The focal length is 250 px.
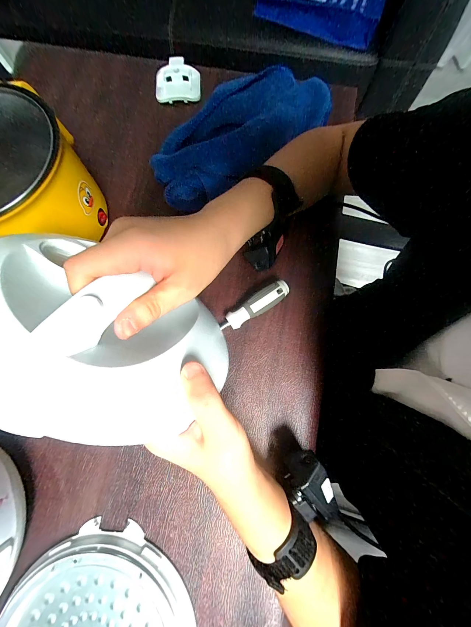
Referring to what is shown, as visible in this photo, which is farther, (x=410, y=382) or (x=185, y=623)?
(x=185, y=623)

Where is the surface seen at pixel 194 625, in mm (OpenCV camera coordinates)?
(-42, 320, 254)

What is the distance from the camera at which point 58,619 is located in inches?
9.78

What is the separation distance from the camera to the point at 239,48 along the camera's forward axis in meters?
0.269

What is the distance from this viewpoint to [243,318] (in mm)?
315

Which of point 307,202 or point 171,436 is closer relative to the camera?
point 171,436

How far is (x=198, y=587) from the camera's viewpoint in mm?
265

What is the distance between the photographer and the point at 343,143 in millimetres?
286

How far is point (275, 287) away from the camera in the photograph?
313 millimetres

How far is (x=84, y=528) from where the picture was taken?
0.907 ft

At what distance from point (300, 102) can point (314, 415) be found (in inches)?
16.14

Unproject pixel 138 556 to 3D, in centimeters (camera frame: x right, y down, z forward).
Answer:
(-10.2, 25.6, 26.0)

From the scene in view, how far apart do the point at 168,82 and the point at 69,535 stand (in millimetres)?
679

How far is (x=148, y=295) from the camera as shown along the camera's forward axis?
6.33 inches

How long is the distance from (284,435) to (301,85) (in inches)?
16.92

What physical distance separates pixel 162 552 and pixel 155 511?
38mm

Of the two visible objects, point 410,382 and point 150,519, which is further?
point 150,519

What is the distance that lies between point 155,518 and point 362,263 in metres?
1.246

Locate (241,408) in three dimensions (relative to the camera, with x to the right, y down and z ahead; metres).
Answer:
(0.007, 0.118, 0.306)

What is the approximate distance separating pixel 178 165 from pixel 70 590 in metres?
0.507

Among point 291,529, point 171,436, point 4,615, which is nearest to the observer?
point 171,436

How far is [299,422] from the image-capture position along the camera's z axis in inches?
11.83

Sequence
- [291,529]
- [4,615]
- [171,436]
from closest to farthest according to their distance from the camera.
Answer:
[171,436]
[291,529]
[4,615]
